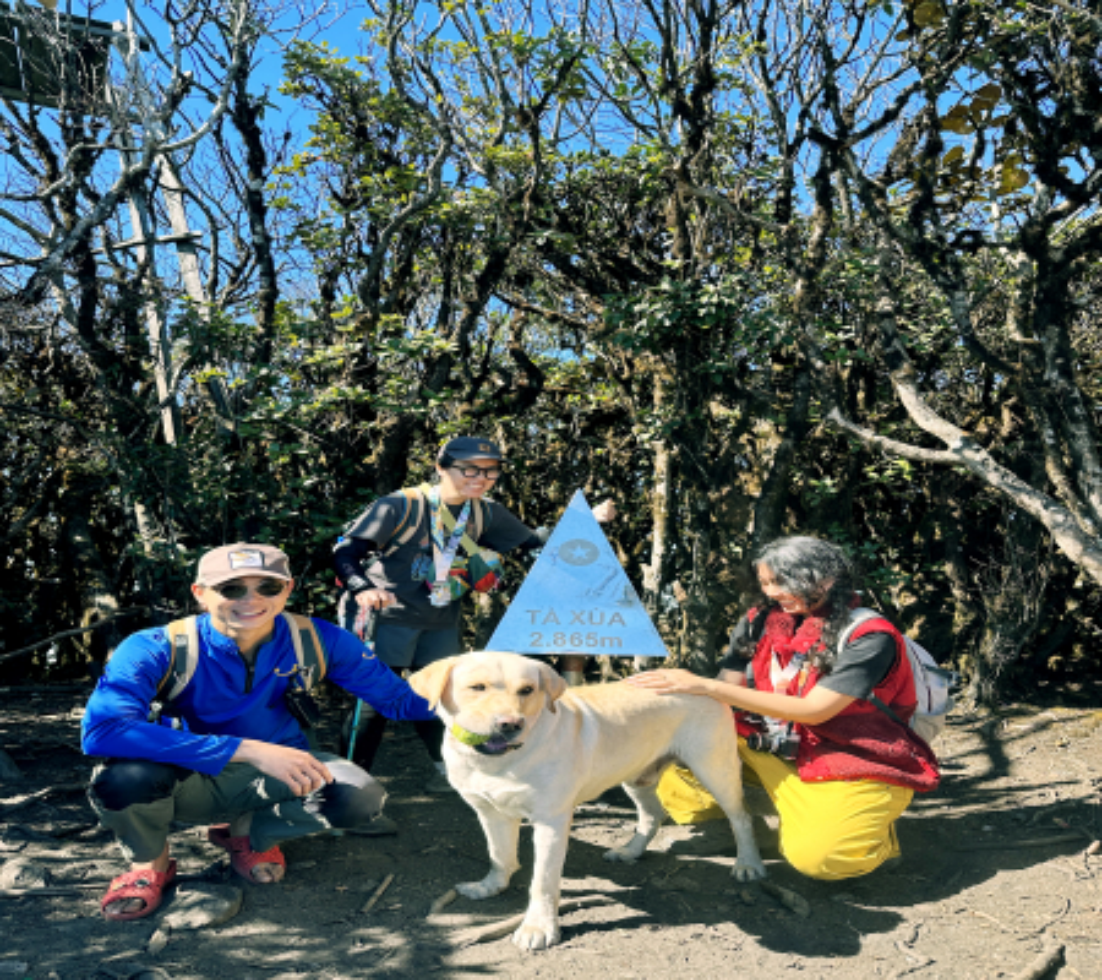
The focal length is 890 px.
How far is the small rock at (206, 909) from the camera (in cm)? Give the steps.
Opposite edges: (165, 909), (240, 909)
Actual span ≈ 26.9 cm
Span in pixels = 240 - 165 = 75 px
Distance = focal length × actual span / span in pixels = 890 × 26.9 / 75 = 319.2 cm
